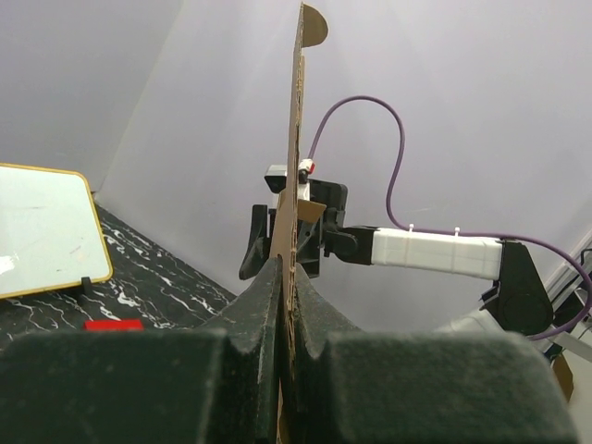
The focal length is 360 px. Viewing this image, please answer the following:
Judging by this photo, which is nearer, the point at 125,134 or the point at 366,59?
the point at 366,59

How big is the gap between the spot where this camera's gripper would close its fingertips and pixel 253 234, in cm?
38.6

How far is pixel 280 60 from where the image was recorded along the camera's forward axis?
2.633 ft

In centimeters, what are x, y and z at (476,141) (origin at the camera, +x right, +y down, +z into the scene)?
(38.7, -17.2, 74.3)

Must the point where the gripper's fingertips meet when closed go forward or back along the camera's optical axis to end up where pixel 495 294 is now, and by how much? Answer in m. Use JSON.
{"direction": "forward", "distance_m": 0.353}

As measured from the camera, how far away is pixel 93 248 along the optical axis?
637mm

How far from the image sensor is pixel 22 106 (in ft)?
2.113

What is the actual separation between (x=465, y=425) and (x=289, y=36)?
2.860 ft

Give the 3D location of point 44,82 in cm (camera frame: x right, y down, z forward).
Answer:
(-44.8, -25.9, 65.6)

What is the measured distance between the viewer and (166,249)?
906 mm

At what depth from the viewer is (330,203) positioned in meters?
0.591

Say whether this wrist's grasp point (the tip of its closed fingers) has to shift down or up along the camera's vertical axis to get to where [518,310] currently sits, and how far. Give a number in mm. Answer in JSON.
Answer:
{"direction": "down", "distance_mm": 95}

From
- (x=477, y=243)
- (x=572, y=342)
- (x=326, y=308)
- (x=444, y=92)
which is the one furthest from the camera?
(x=572, y=342)

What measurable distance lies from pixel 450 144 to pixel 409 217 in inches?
6.87

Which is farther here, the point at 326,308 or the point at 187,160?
the point at 187,160

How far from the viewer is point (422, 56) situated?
735 millimetres

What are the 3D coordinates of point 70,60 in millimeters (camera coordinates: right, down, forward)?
(-415, -311, 680)

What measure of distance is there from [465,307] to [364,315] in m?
0.227

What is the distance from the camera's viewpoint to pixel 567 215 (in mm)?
734

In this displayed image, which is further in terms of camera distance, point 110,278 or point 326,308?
point 110,278

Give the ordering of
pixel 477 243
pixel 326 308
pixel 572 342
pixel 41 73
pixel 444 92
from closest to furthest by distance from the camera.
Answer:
pixel 326 308 < pixel 477 243 < pixel 41 73 < pixel 444 92 < pixel 572 342

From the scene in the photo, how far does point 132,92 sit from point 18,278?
1.752 ft

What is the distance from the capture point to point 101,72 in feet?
2.491

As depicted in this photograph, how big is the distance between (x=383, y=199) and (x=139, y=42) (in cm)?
64.9

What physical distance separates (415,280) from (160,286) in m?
0.560

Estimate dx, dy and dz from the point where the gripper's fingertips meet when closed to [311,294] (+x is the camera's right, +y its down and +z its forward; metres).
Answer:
(0.008, 0.001, -0.045)

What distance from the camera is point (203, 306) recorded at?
29.82 inches
